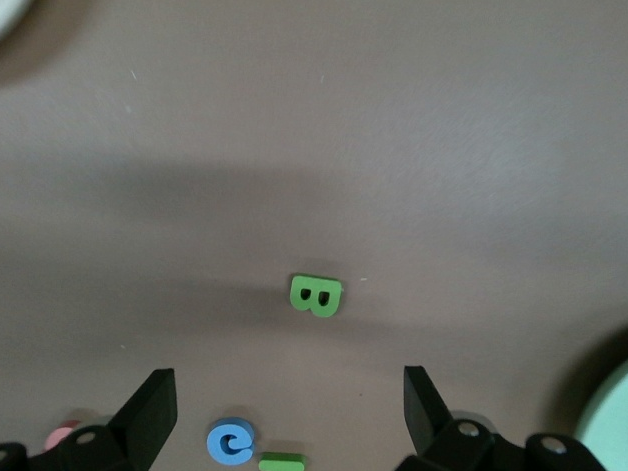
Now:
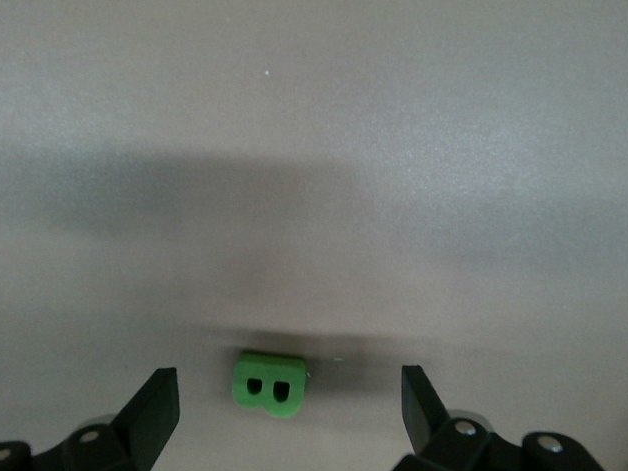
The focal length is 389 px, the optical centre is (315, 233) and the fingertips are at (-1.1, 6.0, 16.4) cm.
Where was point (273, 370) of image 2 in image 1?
[319, 283]
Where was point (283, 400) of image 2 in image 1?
[325, 304]
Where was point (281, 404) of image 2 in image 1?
[323, 307]
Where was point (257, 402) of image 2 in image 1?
[307, 305]
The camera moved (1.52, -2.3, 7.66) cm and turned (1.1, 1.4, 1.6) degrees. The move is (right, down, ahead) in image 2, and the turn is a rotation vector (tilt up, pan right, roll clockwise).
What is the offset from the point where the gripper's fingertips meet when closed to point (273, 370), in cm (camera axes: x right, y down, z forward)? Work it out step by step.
Same point in image 1: (319, 283)
Lens distortion: small
With the camera's turn undone = (319, 283) rotated by (-1.1, -1.4, -1.6) degrees = (311, 291)
Parallax in y = 291 − 370 = -79 px
Pixels from centre = 291 − 233 = 58 px
Depth = (focal length × move down − pixels from centre × move ahead) / parallax = (389 × (-2.3) − 58 × 7.66) / (-79) = (-894.7 − 444.28) / (-79) = -1338.98 / (-79) = 16.9 cm
Right of the camera = (x − centre x) × depth / focal length = (273 − 315) × 16.9 / 389 = -1.8 cm
Down from the camera = (y − centre y) × depth / focal length = (370 − 233) × 16.9 / 389 = 6.0 cm
From the fingertips = (right, down, depth) − fingertips = (-1.8, 6.0, 16.9) − (-1.1, 6.0, 16.4) = (-0.7, 0.0, 0.5) cm
Would closing now pinch that exact spot? maybe
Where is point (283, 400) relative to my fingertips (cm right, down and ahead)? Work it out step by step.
Same point in image 1: (325, 304)
Lens distortion: small
With the camera's turn undone = (325, 304) rotated by (-1.1, -1.4, -1.6) degrees = (318, 312)
Parallax in y = 312 − 400 = -88 px
Pixels from centre = 312 − 233 = 79 px
Depth = (focal length × move down − pixels from centre × move ahead) / parallax = (389 × (-2.3) − 79 × 7.66) / (-88) = (-894.7 − 605.14) / (-88) = -1499.84 / (-88) = 17.0 cm
Right of the camera = (x − centre x) × depth / focal length = (283 − 315) × 17.0 / 389 = -1.4 cm
Down from the camera = (y − centre y) × depth / focal length = (400 − 233) × 17.0 / 389 = 7.3 cm
From the fingertips = (right, down, depth) − fingertips = (-1.4, 7.3, 17.0) − (-1.1, 6.0, 16.4) = (-0.3, 1.3, 0.6) cm
Would closing now pinch that exact spot? maybe
